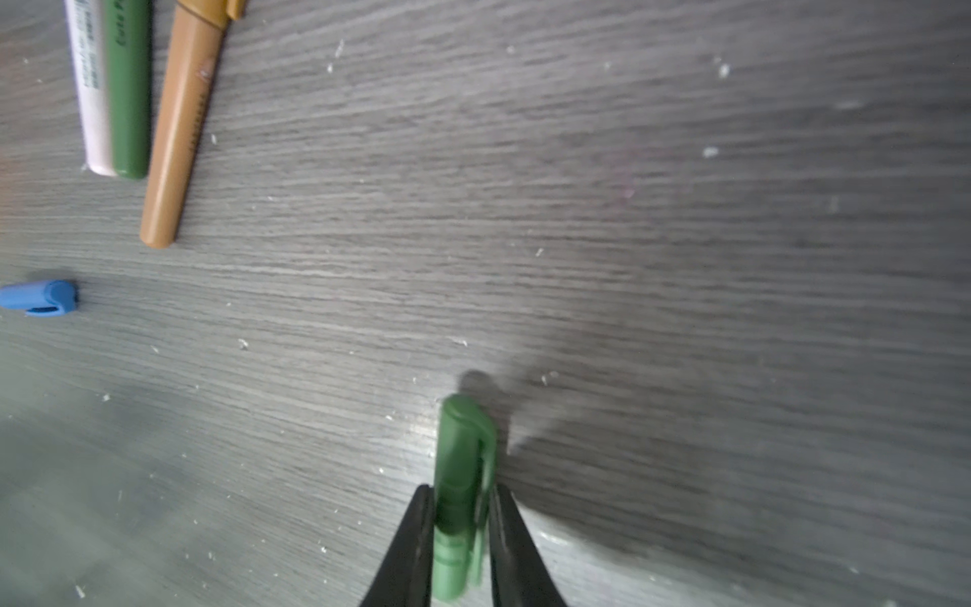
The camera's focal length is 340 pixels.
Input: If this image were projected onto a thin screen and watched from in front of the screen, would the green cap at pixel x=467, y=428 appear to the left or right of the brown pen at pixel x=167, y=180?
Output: Right
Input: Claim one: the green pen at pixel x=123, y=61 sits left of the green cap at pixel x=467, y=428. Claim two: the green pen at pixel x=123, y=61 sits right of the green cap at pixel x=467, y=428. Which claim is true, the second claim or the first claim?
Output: The first claim
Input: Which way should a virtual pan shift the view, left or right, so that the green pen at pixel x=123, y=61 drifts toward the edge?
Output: Right
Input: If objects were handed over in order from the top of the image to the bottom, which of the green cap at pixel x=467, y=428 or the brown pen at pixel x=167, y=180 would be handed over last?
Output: The green cap
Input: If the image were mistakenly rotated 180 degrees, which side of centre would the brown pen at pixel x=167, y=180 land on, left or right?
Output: Right
